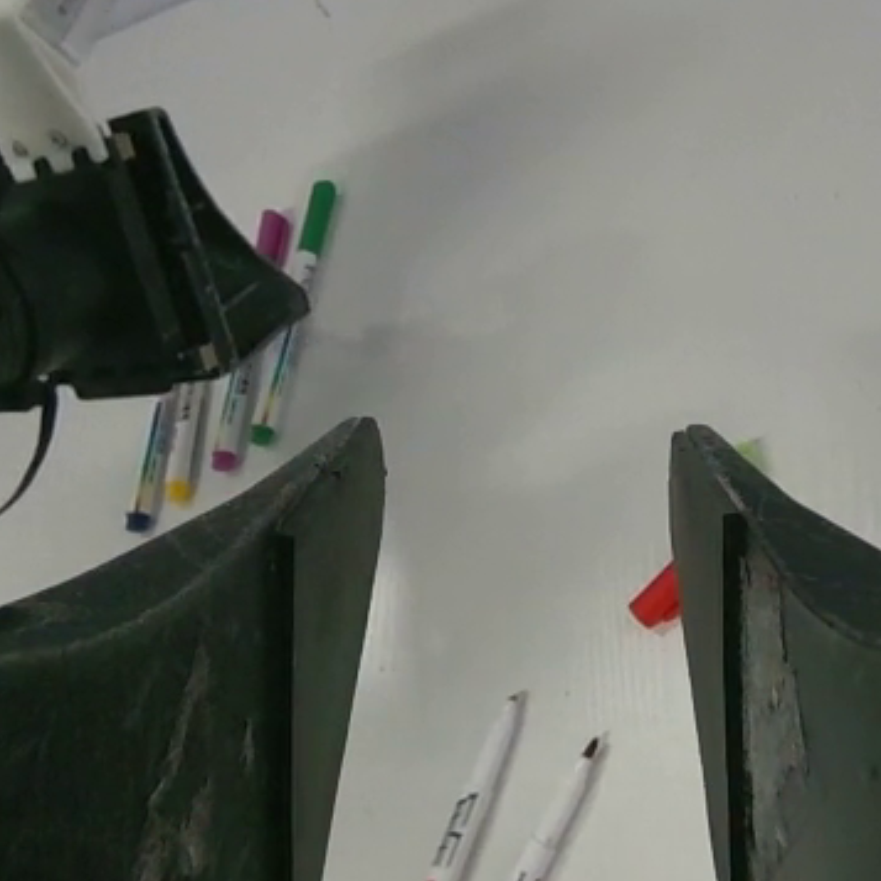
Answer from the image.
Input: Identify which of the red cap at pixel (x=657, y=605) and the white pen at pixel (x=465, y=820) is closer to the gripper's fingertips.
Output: red cap
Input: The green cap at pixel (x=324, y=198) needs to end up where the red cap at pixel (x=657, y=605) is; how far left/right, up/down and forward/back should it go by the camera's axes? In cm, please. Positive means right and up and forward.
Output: 15.3, -15.9, -16.8
